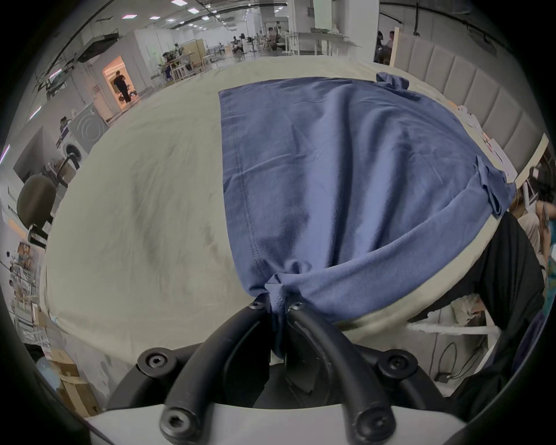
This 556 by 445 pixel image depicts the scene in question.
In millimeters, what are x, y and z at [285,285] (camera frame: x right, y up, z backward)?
(5, -42, -106)

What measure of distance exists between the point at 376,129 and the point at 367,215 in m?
0.137

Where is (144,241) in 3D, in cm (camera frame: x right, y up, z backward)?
(-13.7, -1.8, -13.2)

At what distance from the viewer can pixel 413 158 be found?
15.4 cm

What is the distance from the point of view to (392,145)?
0.157 meters

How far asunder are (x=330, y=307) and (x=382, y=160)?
0.526 ft

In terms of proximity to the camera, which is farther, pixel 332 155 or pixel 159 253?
pixel 332 155

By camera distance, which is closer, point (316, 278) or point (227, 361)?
point (227, 361)

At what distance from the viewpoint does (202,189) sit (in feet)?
0.496

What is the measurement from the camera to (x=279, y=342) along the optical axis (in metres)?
0.086

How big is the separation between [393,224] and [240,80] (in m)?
0.486

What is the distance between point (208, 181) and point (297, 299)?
136 millimetres

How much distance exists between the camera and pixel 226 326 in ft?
0.214

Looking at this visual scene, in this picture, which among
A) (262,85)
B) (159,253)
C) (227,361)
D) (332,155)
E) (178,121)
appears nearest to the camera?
(227,361)

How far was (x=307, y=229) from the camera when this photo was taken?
0.432ft

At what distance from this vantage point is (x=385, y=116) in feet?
0.623

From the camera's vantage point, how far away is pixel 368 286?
105 millimetres

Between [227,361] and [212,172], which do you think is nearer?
[227,361]

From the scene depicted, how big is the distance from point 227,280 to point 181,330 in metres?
0.060

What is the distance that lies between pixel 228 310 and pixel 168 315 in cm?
5.7

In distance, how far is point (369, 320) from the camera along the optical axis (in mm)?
100

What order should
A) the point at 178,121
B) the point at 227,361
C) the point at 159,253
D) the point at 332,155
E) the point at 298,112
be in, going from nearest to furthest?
the point at 227,361 < the point at 159,253 < the point at 332,155 < the point at 298,112 < the point at 178,121

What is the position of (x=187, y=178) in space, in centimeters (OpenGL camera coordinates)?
(-10.1, 4.9, -16.1)
